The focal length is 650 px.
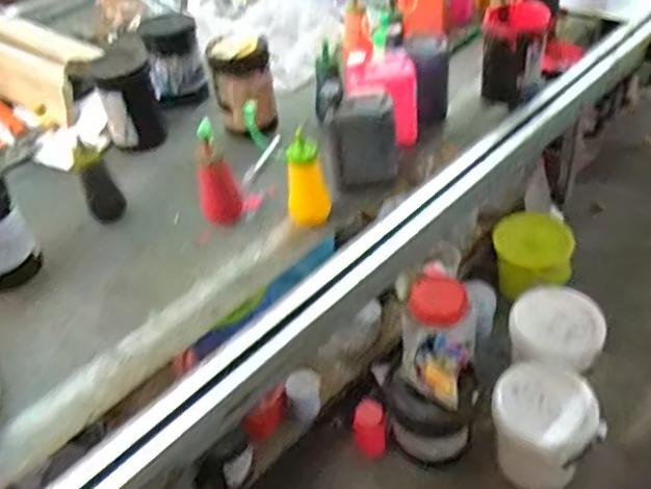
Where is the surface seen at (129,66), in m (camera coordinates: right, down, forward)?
(-0.319, -0.291, 1.054)

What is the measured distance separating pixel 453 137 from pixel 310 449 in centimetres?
80.3

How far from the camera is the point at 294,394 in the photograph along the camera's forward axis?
1398 millimetres

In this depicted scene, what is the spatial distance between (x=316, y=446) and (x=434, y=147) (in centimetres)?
77.8

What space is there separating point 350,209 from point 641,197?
133.6 cm

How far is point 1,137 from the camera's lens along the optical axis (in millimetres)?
1281

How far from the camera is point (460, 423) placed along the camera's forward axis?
139.3cm

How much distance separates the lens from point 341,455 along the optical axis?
150.0 centimetres

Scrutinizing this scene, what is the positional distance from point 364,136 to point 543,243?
841 millimetres

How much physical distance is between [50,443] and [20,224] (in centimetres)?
31.4

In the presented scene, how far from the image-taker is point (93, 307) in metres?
0.901

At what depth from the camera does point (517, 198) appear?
1.733m

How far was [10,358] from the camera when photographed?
84.9 cm

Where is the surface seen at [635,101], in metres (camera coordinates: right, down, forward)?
(1.005, -0.463, 2.095)

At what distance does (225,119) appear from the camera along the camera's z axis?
3.737 ft

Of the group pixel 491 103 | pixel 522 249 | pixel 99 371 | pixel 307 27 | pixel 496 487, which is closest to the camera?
pixel 99 371

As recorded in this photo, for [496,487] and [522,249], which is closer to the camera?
[496,487]

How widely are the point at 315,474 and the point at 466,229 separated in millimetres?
711

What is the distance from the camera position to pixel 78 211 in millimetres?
1013

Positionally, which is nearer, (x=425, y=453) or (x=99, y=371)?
(x=99, y=371)

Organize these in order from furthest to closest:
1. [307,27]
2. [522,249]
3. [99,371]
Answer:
[522,249], [307,27], [99,371]

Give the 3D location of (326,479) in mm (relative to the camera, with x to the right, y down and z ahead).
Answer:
(1, 531, 1466)

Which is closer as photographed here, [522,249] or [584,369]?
[584,369]
